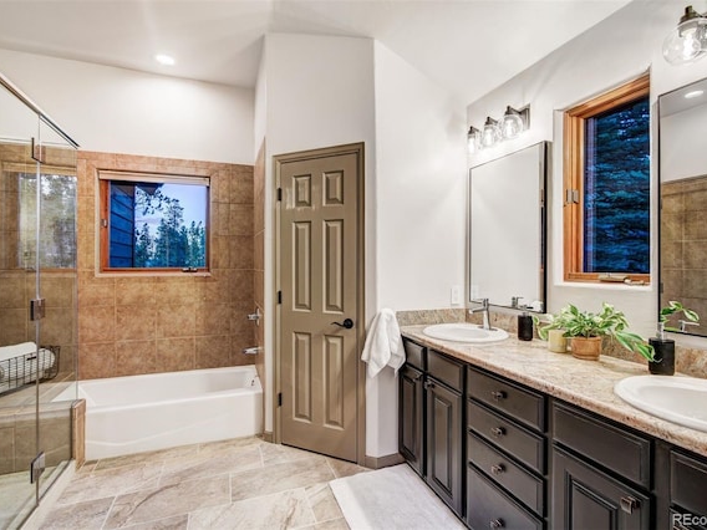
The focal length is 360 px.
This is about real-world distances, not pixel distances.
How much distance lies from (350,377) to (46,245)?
7.16 ft

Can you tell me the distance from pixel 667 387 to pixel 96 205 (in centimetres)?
390

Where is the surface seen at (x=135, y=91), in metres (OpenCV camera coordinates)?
(-1.92, -1.53, 3.16)

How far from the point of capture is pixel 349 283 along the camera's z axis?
94.9 inches

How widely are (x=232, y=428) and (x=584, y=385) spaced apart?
245cm

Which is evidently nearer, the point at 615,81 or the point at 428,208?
the point at 615,81

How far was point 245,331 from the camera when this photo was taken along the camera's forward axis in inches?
138

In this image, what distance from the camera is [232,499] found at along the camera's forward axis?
204 cm

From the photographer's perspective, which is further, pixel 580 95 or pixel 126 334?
pixel 126 334

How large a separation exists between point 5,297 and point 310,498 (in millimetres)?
2142

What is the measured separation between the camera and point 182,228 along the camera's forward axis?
3419 millimetres

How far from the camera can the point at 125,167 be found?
3133 mm

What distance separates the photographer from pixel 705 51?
1361 millimetres

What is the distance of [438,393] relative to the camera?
1.95m

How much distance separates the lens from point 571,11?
1770 mm

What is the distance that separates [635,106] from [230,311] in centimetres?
331

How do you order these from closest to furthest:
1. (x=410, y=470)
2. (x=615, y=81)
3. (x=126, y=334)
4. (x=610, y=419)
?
(x=610, y=419) → (x=615, y=81) → (x=410, y=470) → (x=126, y=334)

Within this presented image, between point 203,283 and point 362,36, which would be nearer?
point 362,36

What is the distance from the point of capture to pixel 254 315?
122 inches

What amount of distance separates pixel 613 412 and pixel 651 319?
2.56ft

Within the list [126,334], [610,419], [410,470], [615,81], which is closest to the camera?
[610,419]

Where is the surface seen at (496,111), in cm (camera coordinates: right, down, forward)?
(97, -105, 244)

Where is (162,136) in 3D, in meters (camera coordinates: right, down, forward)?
(-1.73, -1.16, 3.25)
